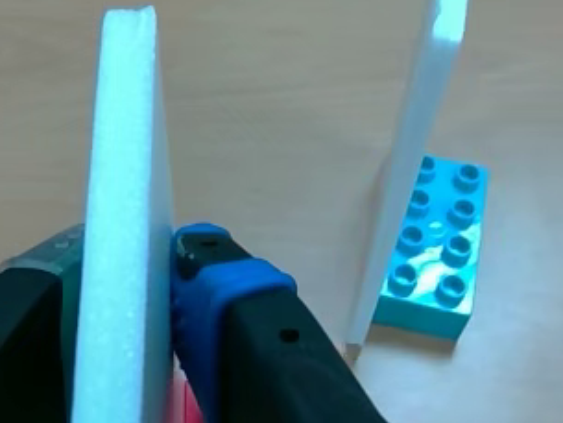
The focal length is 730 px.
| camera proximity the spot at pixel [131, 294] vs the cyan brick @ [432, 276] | The spot at pixel [131, 294]. |
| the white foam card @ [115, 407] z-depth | 0.079 metres. |
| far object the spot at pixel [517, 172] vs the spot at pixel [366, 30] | The spot at pixel [366, 30]. |
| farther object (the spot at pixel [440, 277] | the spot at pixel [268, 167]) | The spot at pixel [268, 167]. |
